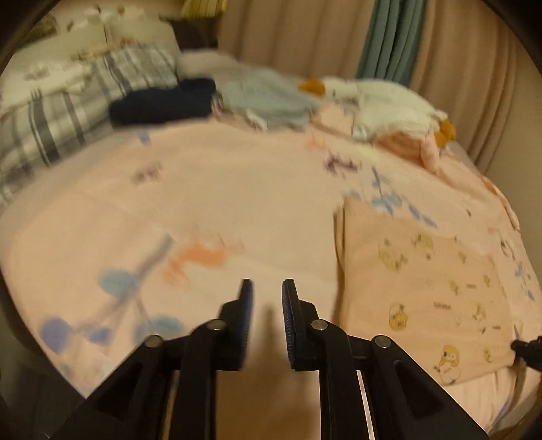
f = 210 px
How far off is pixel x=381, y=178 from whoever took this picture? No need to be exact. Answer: 16 inches
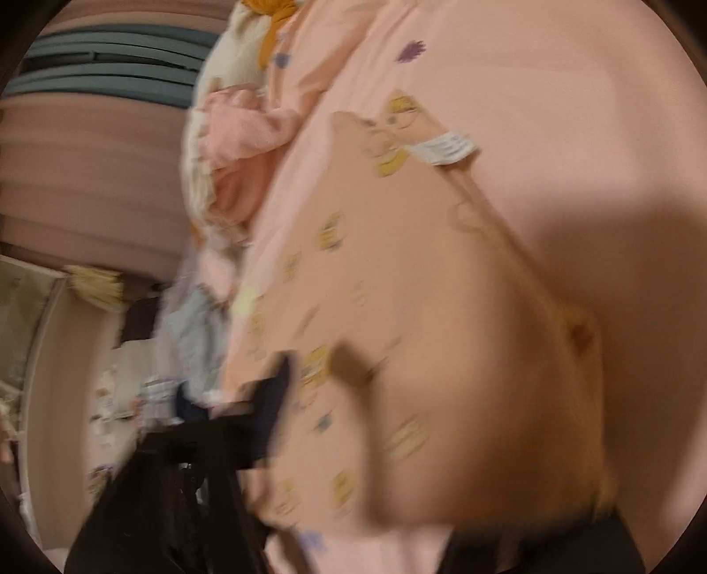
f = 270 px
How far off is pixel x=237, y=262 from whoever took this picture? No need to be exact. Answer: 16 inches
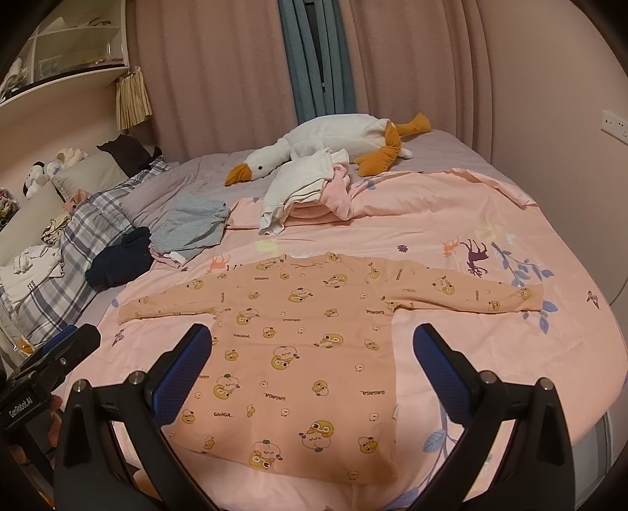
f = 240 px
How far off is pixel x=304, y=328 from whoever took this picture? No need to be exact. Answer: 17 inches
